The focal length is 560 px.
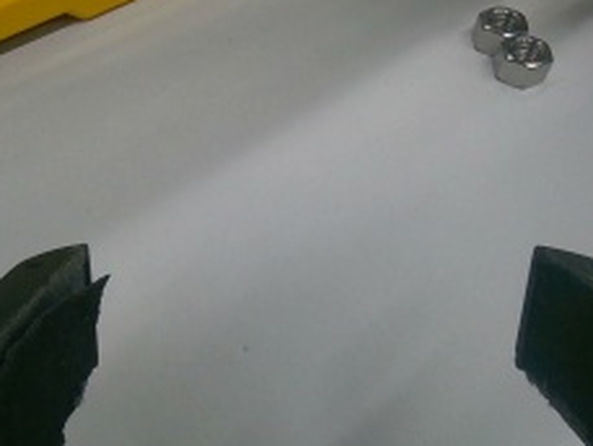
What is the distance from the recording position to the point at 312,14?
0.940 ft

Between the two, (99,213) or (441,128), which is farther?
(441,128)

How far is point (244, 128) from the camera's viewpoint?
239mm

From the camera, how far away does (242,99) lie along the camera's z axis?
0.816 ft

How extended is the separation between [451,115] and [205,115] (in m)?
0.11

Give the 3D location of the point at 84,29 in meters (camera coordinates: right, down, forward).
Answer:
(-0.106, -0.096, 0.274)

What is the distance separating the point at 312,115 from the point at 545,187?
9.8 cm

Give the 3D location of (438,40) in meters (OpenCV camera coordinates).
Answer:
(0.068, -0.087, 0.277)

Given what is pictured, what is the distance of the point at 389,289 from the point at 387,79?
10.9 cm

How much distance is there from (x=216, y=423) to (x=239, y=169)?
0.10 m

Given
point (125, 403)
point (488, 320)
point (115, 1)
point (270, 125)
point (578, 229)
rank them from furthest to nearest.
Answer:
1. point (115, 1)
2. point (270, 125)
3. point (578, 229)
4. point (488, 320)
5. point (125, 403)

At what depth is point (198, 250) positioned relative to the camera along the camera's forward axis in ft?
0.67

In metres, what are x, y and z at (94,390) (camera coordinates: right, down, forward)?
(-0.064, 0.053, 0.171)

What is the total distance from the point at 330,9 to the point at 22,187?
0.17 metres

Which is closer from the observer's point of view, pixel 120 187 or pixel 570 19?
pixel 120 187

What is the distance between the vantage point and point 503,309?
7.62 inches

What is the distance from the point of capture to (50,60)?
26.0 cm

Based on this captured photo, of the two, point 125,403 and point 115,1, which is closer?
point 125,403

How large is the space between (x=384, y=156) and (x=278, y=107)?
5.2 cm

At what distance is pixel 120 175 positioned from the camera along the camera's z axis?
22.2 cm

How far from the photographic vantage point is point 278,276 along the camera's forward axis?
0.20 m

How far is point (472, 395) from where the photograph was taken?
0.576 feet

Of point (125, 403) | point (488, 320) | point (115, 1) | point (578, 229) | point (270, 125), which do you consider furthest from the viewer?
point (115, 1)
